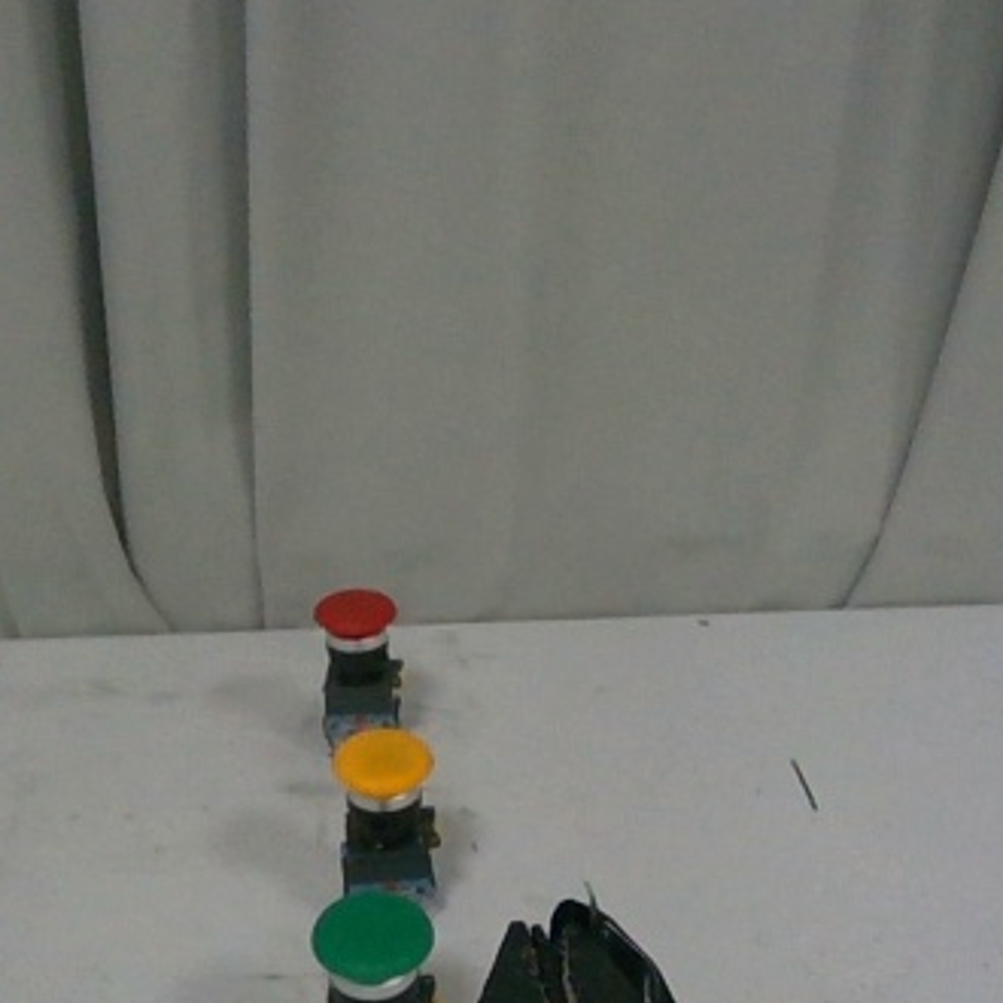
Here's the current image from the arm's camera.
Estimate depth: the green button at pixel (x=375, y=934). I need it in cm. Tell me briefly.
=> Roughly 38.2 centimetres from the viewpoint.
Which is the more distant of the red-capped button at pixel (x=354, y=612) and the yellow button at pixel (x=381, y=764)? Tell me briefly.
=> The red-capped button, it's more distant.
How wide do my fingers need to spread to hold the green button at pixel (x=375, y=934) in cm? Tell me briefly.
=> Looks like 3.7 centimetres.
